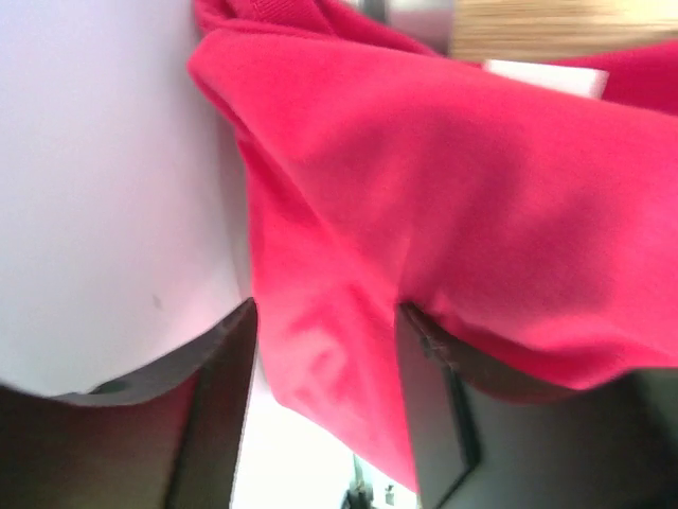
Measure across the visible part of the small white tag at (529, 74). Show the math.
Real span ~ 2.7 cm
Edge pixels: (484, 68), (603, 85)
Span in pixels = sqrt((603 - 484)**2 + (85 - 68)**2) = 120 px
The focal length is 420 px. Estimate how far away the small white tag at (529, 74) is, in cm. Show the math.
Distance from the camera = focal length * real span / span in pixels = 420 * 2.7 / 120 = 9.4 cm
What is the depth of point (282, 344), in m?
0.180
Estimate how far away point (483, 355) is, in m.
0.095
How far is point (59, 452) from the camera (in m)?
0.046
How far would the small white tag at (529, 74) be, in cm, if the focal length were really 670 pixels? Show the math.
Distance from the camera = focal length * real span / span in pixels = 670 * 2.7 / 120 = 15.1 cm
